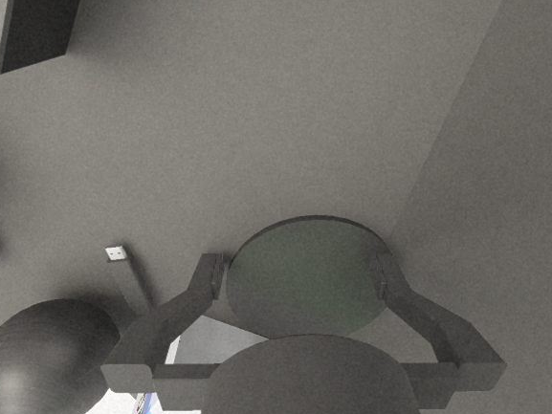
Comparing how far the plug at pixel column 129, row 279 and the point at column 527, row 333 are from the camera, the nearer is the plug at pixel column 129, row 279.
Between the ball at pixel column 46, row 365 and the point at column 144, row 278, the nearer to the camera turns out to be the ball at pixel column 46, row 365.
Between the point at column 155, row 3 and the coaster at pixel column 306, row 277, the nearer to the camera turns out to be the point at column 155, row 3.
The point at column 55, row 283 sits 0.17 meters from the camera.
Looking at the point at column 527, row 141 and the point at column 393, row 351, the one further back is the point at column 393, row 351.
